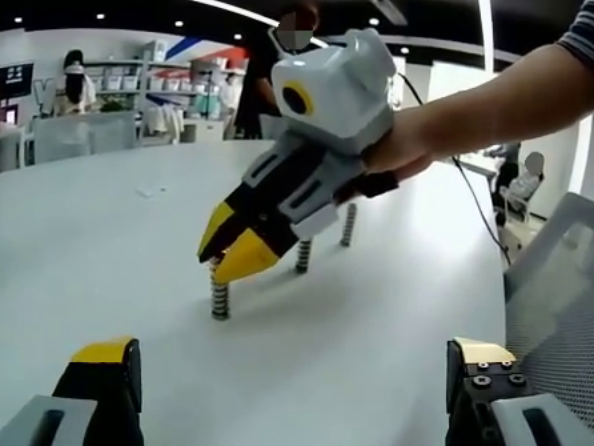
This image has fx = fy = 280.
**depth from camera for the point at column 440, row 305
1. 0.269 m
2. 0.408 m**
1. 0.269 m

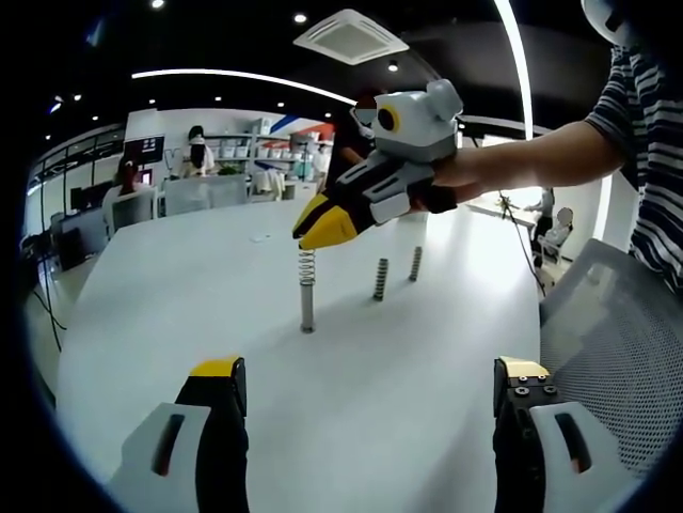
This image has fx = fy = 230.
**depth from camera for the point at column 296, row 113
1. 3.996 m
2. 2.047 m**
1. 3.996 m

